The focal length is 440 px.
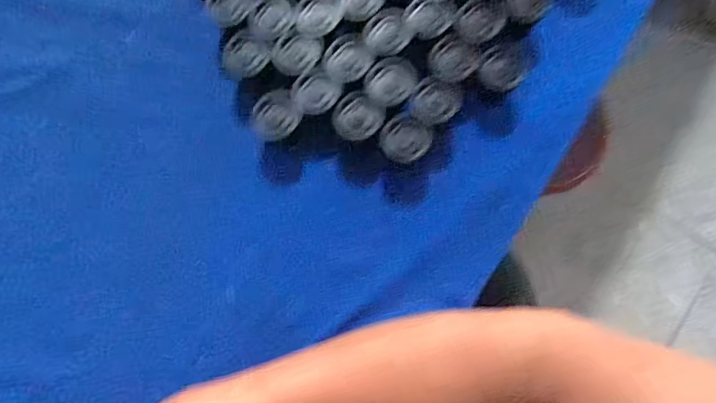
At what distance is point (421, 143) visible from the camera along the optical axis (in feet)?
1.06

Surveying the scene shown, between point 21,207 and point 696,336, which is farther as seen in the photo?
point 696,336

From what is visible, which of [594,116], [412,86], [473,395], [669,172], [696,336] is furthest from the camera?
[669,172]

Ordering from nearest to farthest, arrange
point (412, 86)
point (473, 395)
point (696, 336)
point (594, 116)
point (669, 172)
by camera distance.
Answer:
1. point (473, 395)
2. point (412, 86)
3. point (594, 116)
4. point (696, 336)
5. point (669, 172)

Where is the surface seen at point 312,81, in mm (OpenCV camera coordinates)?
(-34, -91, 335)

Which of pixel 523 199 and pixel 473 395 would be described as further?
pixel 523 199

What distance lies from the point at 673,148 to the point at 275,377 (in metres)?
1.33

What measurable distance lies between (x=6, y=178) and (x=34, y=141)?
0.04 meters

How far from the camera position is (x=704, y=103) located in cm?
102.2

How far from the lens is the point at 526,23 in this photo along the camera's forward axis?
0.34 metres

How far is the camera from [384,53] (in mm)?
337

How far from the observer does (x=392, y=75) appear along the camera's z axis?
0.33 metres

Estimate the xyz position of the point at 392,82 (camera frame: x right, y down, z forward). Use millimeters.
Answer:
(26, -89, 330)

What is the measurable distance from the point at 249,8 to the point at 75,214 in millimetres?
212

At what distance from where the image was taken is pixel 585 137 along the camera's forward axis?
85.4 cm

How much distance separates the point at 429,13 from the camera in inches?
13.51

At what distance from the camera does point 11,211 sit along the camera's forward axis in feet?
1.13

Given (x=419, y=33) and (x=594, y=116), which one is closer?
(x=419, y=33)

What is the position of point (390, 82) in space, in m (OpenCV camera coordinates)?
(0.024, -0.089, 0.330)

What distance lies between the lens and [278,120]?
33.0 centimetres

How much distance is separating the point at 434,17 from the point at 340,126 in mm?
114

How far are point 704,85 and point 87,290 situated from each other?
1.24 m

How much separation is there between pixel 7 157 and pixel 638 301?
49.45 inches
